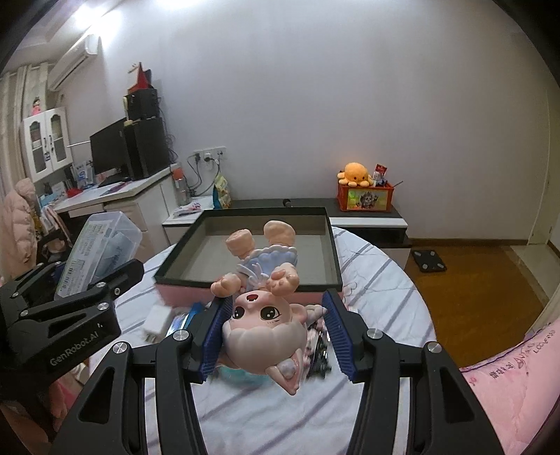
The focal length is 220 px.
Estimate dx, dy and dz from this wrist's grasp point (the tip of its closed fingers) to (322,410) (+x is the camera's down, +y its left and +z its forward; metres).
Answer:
(0.142, -0.048, 0.041)

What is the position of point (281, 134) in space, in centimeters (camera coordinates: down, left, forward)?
(-65.6, -3.6, 122.8)

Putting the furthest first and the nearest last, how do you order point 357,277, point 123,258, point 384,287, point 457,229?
1. point 457,229
2. point 357,277
3. point 384,287
4. point 123,258

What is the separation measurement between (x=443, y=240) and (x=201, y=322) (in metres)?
2.01

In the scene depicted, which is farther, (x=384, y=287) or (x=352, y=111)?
(x=352, y=111)

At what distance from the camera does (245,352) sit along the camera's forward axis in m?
0.08

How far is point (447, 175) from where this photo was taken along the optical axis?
117.9 centimetres

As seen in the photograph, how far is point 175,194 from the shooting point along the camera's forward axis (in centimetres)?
135.3

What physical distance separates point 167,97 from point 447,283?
7.635ft

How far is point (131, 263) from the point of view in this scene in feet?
0.43

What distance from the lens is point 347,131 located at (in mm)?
1164

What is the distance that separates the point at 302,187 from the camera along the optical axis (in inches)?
55.16

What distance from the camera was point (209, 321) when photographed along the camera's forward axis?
8.3cm

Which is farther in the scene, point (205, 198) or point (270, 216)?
point (205, 198)

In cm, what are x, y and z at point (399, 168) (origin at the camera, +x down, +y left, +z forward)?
(-48.8, -84.4, 123.4)

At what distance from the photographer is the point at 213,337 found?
0.08 m

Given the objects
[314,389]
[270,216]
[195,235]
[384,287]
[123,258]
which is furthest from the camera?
[270,216]

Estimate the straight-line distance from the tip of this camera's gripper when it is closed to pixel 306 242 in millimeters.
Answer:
314

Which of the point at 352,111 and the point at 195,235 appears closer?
the point at 195,235

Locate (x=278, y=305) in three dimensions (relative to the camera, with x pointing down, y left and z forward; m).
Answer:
(0.029, -0.001, 0.094)

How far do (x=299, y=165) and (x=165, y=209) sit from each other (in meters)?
0.91

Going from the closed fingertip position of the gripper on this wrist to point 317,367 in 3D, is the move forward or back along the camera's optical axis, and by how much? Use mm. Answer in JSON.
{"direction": "forward", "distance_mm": 84}

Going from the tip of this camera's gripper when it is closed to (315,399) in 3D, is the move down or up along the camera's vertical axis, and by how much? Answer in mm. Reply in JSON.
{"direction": "down", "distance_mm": 135}

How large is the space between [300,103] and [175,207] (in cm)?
106.0

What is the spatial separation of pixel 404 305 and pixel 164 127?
1.62m

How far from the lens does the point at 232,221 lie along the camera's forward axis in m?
0.48

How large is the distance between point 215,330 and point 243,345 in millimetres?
13
